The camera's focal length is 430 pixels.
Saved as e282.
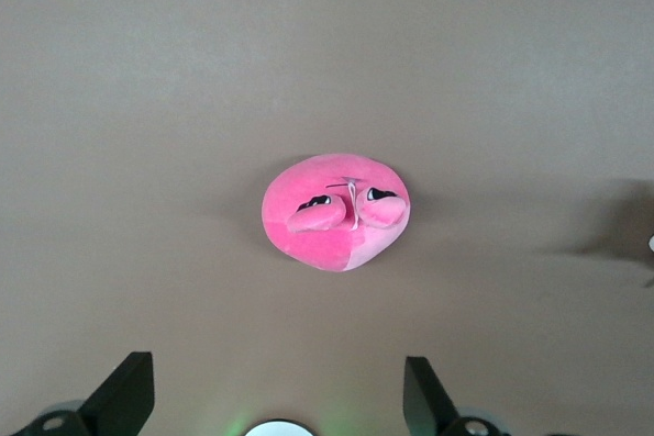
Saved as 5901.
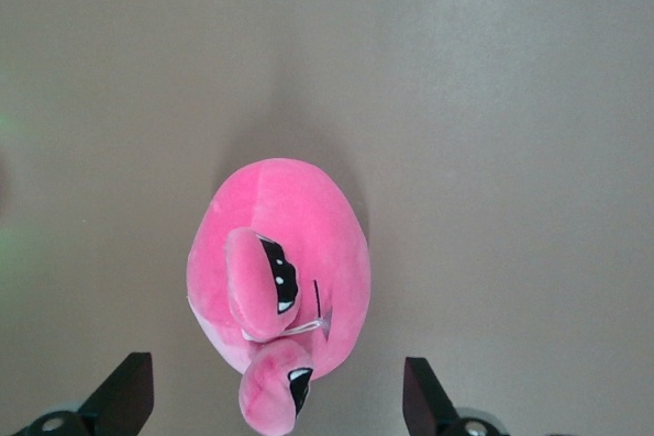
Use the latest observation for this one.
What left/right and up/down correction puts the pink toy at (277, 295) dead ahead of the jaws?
0.2in left / 0.6in up
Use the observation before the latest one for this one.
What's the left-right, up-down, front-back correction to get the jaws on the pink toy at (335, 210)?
1.6in right / 2.0in up / 10.9in forward
